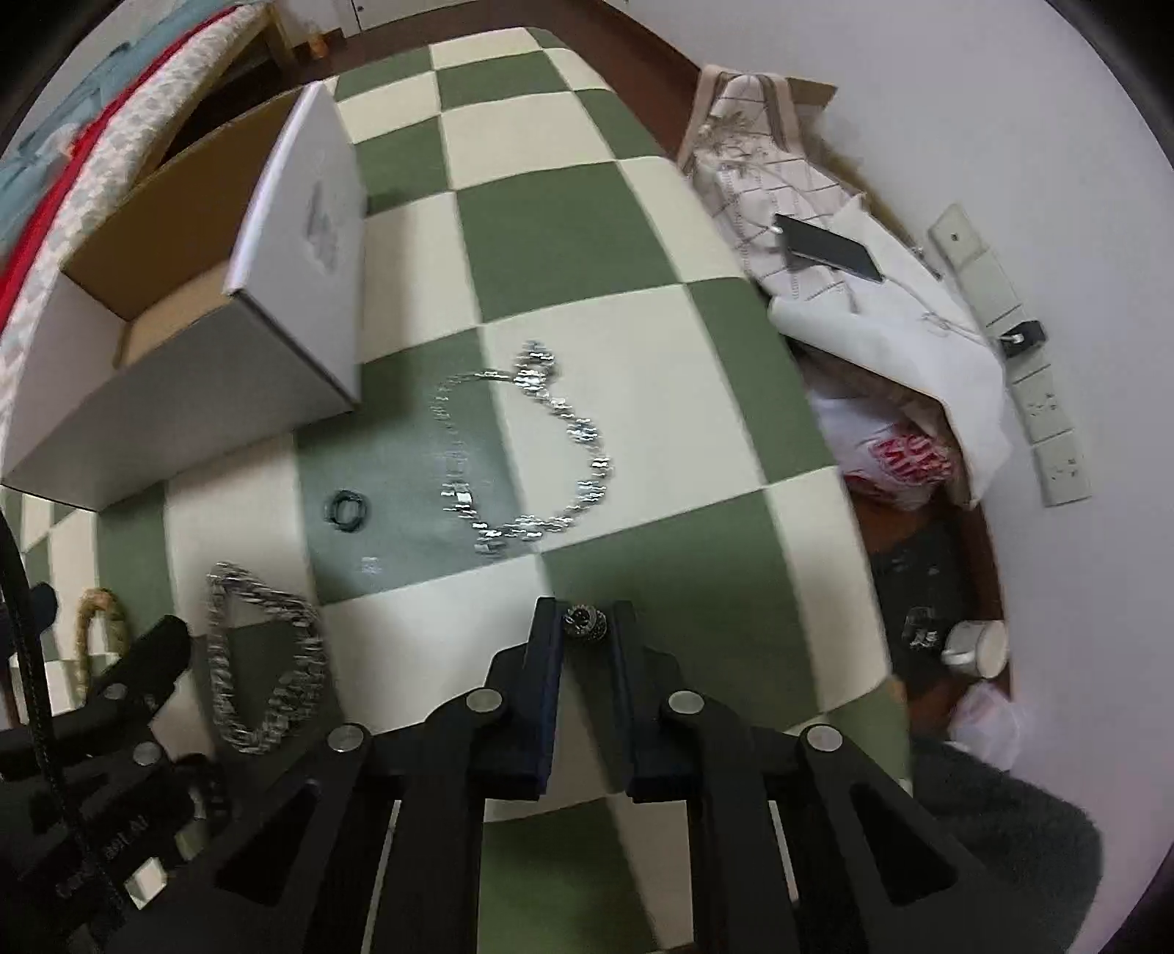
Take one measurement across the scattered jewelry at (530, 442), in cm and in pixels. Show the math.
Physical size ≈ 4.9 cm
Opposite edges: (444, 480), (588, 418)
Size in the image = √((588 − 444)² + (480 − 418)²) = 157 px
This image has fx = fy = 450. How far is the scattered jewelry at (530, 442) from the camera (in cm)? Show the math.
Distance from the camera = focal length × physical size / size in the image = 450 × 4.9 / 157 = 14.0 cm
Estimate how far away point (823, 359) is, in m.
0.484
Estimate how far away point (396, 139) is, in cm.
17.0
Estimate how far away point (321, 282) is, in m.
0.111
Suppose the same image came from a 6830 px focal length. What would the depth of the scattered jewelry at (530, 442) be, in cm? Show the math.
Distance from the camera = focal length × physical size / size in the image = 6830 × 4.9 / 157 = 213.2 cm
